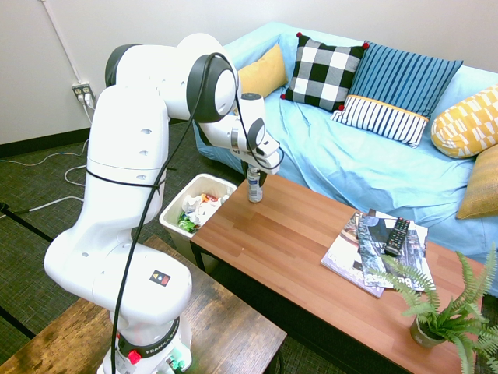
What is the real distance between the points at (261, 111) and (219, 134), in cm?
14.4
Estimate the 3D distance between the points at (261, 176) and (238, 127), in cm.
27.1
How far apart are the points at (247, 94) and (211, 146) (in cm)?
18.1
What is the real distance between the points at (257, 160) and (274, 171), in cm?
6.6
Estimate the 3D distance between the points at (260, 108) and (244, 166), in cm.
27.1
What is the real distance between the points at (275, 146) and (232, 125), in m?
0.182
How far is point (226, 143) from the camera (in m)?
0.873
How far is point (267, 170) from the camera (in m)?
1.015
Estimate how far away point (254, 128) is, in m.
0.846
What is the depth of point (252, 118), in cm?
85.8
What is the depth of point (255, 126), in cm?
84.8
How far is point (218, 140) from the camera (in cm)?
87.2
